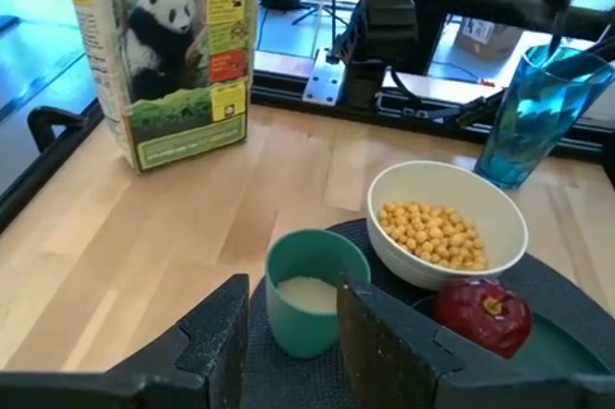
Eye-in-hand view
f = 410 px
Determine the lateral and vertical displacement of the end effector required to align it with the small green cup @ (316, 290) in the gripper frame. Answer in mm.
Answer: right: 47 mm, down: 137 mm
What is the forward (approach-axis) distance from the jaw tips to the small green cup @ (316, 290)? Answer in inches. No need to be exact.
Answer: approximately 9 in
